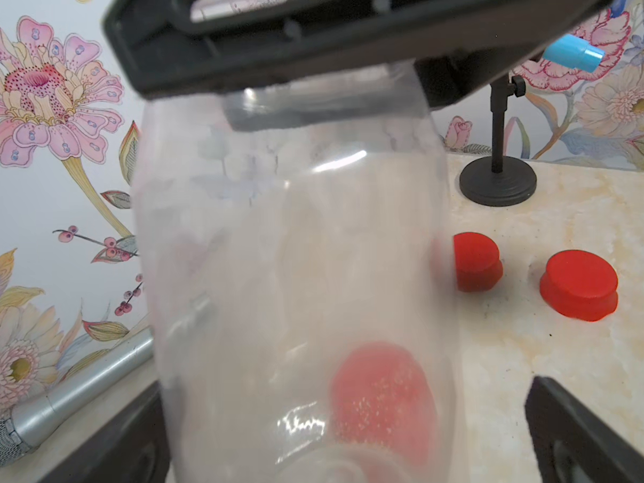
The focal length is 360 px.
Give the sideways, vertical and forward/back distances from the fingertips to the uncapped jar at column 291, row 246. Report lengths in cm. 1.5 cm to the left; 4.0 cm up; 0.9 cm forward
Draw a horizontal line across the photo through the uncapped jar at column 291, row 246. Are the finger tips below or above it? below
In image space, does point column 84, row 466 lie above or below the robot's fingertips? below
